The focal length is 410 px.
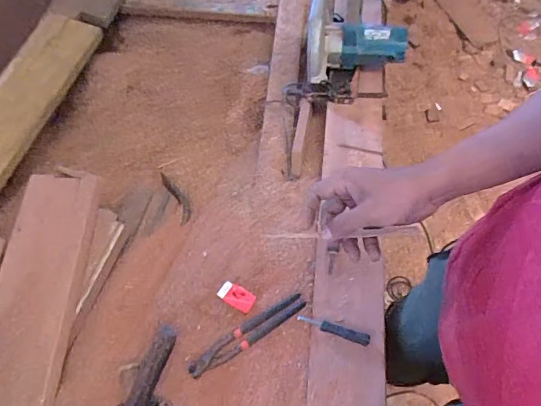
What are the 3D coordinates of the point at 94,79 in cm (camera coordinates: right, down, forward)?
(-53.3, -37.5, 130.6)

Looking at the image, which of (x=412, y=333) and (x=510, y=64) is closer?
(x=412, y=333)

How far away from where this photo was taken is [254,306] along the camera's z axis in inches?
29.42

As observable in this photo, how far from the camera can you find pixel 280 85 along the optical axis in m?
1.076

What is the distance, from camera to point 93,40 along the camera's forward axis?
1270mm

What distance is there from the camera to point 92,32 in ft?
4.161

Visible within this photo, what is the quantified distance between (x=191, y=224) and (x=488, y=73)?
1819mm

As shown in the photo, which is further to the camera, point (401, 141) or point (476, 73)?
point (476, 73)

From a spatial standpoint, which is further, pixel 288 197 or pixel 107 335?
pixel 288 197

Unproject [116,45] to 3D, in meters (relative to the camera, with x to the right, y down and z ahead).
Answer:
(-0.475, -0.489, 1.323)

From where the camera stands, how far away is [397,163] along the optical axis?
178.6 centimetres

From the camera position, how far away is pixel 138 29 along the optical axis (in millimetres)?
1329

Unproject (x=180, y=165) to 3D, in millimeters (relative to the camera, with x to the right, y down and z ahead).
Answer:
(-241, -101, 1136)

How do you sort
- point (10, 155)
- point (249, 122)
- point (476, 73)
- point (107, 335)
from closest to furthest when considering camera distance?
point (107, 335) → point (10, 155) → point (249, 122) → point (476, 73)

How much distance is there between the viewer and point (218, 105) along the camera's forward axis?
1.294 meters

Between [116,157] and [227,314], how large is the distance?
0.637 meters

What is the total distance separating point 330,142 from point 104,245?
0.510 metres

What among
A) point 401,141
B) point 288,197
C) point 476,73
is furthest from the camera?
point 476,73

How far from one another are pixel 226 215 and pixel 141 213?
213 millimetres

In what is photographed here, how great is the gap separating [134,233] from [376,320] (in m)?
0.567

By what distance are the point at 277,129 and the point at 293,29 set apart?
0.366 metres

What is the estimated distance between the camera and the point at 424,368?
0.767m

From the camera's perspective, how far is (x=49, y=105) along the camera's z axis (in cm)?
114.6
